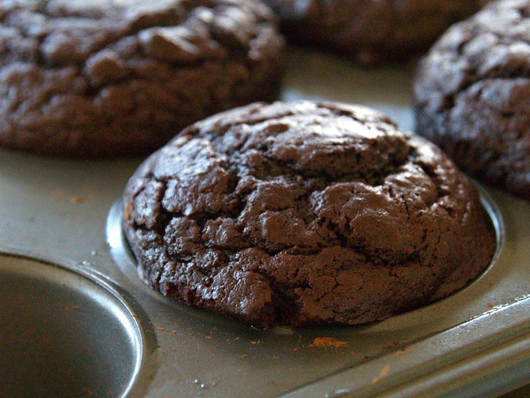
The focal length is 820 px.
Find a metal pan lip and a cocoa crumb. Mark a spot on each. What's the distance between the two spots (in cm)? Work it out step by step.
Metal pan lip: at (131, 261), depth ≈ 15.3 cm
Cocoa crumb: at (327, 342), depth ≈ 13.6 cm
Offset across the image ≈ 3.8 cm
Depth offset = 15.3 - 13.6 = 1.7 cm
Distance = √(offset across the image² + depth offset²) = √(3.8² + 1.7²) = 4.2 cm
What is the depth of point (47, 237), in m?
0.161
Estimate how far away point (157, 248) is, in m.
0.147
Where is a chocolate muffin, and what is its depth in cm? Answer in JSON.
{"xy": [304, 216], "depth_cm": 14.3}
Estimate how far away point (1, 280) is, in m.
0.154
